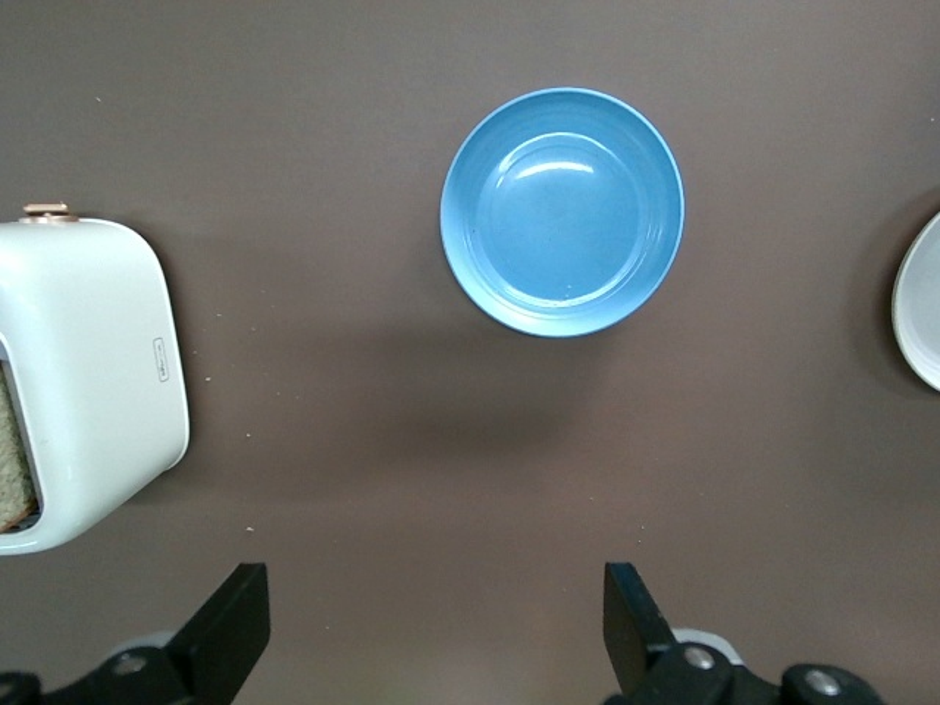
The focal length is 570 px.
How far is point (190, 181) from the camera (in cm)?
48.3
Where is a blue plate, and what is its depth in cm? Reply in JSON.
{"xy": [564, 212], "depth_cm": 48.2}
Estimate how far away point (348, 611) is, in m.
0.592
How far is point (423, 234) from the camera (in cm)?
49.3
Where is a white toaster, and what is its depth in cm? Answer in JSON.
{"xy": [88, 382], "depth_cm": 39.2}
